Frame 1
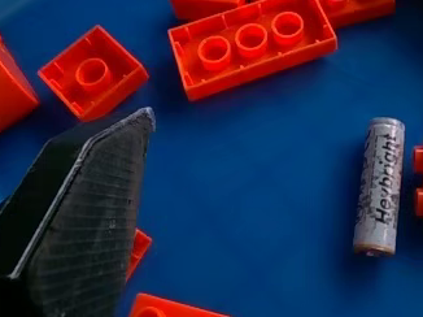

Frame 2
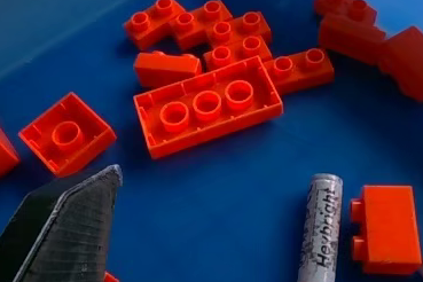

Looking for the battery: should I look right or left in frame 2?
right
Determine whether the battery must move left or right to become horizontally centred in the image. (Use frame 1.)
left
